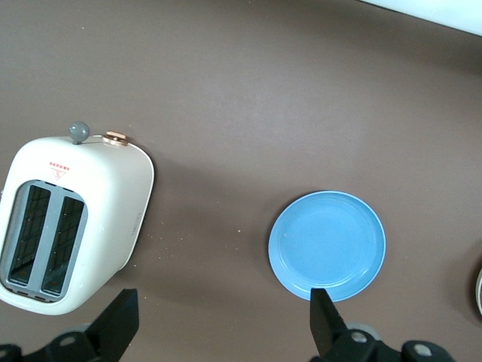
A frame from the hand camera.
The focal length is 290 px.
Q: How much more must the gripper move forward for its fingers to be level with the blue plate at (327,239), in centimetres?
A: Estimated 34.6 centimetres.
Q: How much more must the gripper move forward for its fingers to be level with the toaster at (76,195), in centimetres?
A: Estimated 18.3 centimetres.
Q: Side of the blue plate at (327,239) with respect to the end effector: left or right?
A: For the blue plate at (327,239), it's right.
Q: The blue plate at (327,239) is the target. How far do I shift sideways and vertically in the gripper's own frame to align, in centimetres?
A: The gripper should go 15.7 centimetres right and 6.6 centimetres down.
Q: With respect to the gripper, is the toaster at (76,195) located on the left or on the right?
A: Should be left.
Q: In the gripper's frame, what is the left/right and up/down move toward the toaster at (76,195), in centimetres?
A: To center the toaster at (76,195) on the tool axis, the gripper moves 18.8 centimetres left and 3.3 centimetres up.
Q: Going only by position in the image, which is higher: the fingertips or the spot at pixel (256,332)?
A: The fingertips are higher in the image.
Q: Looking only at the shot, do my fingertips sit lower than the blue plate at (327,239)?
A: Yes.
